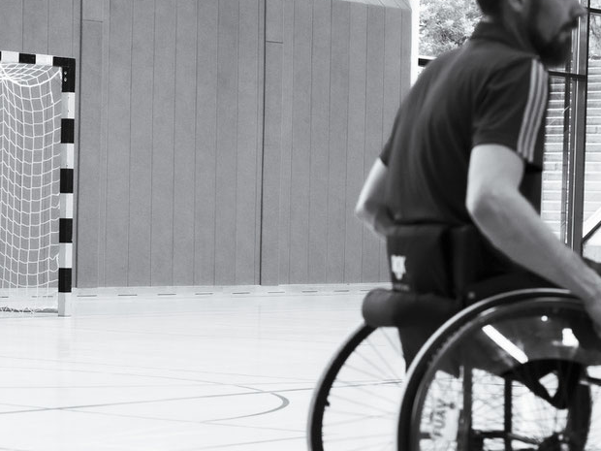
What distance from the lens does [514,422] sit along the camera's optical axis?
9.56 ft

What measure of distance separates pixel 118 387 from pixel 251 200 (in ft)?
36.0

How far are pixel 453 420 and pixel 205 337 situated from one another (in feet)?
24.7

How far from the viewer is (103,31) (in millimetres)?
16069

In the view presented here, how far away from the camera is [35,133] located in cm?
1536

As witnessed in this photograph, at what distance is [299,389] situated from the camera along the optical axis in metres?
6.90

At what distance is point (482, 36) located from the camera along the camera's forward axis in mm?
3159

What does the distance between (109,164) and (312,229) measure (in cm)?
330

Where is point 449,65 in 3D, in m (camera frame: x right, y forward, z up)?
(0.32, 3.17, 0.34)

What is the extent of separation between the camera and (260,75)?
703 inches

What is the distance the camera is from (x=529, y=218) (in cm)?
284

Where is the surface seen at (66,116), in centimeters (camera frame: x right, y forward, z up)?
(-197, 1244, 91)

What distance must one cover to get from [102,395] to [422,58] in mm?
14177

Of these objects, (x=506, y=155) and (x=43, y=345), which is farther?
(x=43, y=345)

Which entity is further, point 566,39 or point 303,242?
point 303,242

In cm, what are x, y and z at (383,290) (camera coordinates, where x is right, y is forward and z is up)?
(18, 321, -14)

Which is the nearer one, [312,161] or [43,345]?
[43,345]

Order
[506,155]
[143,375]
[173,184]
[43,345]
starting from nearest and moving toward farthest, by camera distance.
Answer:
[506,155]
[143,375]
[43,345]
[173,184]

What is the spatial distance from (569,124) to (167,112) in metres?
7.79

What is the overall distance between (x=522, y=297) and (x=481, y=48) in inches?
21.9

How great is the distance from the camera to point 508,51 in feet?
10.0

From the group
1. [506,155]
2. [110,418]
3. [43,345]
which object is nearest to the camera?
[506,155]

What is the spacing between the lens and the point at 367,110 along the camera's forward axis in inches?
760
